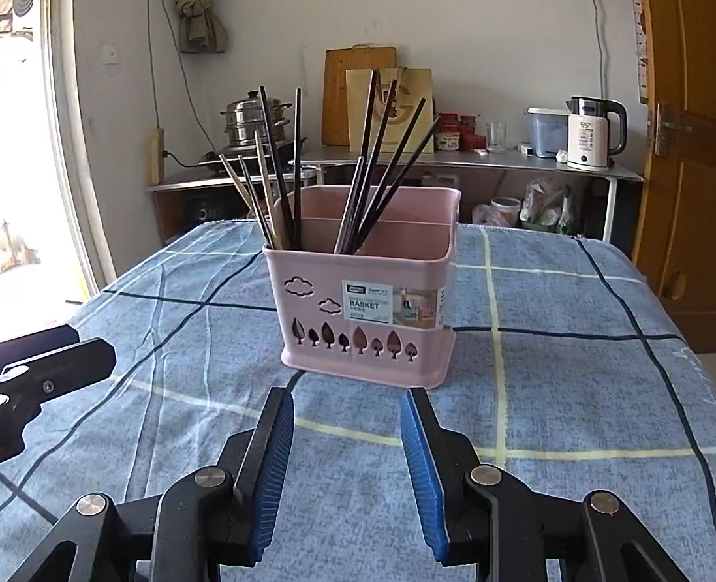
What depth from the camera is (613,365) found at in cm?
30.6

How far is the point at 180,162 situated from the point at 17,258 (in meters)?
2.902

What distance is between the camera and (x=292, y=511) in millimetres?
215

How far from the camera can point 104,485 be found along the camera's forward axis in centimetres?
21.9

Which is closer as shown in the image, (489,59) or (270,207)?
(270,207)

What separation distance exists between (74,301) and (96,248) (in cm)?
80.4

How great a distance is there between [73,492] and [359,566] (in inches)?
8.18

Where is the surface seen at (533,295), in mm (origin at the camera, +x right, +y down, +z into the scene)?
(198, 5, 424)

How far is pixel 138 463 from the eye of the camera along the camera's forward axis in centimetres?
24.2

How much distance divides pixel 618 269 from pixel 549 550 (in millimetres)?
544

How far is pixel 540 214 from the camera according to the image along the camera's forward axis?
4.820 ft

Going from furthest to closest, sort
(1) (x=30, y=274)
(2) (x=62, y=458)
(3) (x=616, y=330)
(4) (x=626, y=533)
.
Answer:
(1) (x=30, y=274), (3) (x=616, y=330), (2) (x=62, y=458), (4) (x=626, y=533)

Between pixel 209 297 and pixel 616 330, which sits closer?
pixel 616 330

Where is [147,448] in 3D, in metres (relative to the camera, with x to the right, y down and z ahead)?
(-0.159, 0.119, 0.257)

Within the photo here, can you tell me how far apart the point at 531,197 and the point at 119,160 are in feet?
5.189

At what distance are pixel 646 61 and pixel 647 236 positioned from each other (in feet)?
2.037

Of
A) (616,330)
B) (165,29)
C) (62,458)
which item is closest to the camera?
(62,458)

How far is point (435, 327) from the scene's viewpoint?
0.292 metres

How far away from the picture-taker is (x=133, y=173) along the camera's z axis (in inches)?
53.45

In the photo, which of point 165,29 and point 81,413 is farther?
point 165,29

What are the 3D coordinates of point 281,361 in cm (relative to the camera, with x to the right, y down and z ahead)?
(-6.9, 6.3, 35.6)

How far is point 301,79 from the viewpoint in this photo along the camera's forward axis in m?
1.605

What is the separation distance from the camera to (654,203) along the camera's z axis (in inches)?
41.90
